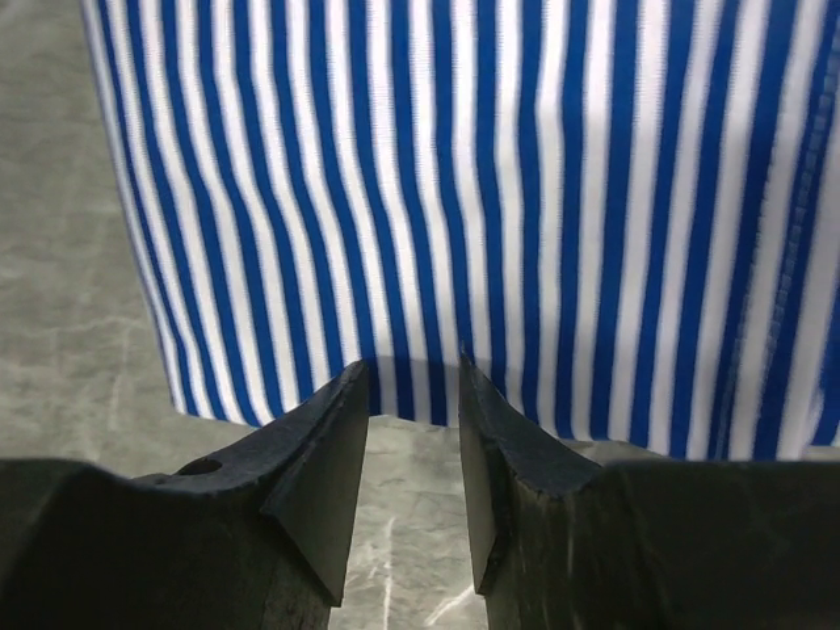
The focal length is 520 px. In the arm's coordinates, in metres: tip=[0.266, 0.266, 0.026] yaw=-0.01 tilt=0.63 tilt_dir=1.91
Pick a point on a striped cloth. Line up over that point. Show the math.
Striped cloth: at (582, 193)
Going straight down, the gripper lands at: (422, 363)
Error right in the image: about 0.044 m
Error up in the image: about 0.051 m
Image right, in the arm's axes = (cos(yaw), sin(yaw)) = (cos(-0.01), sin(-0.01)) = (1.000, -0.010)
Image up, in the arm's axes = (-sin(yaw), cos(yaw)) = (0.010, 1.000)
Move = error right * image right + error up * image up = 0.044 * (1.000, -0.010) + 0.051 * (0.010, 1.000) = (0.045, 0.051) m
Goal = tip + move = (0.266, 0.266) + (0.045, 0.051) = (0.311, 0.317) m
Distance to move = sqrt(0.045^2 + 0.051^2) = 0.068 m
Lined up before moving (within 0.02 m)? 0.068 >= 0.02, so no
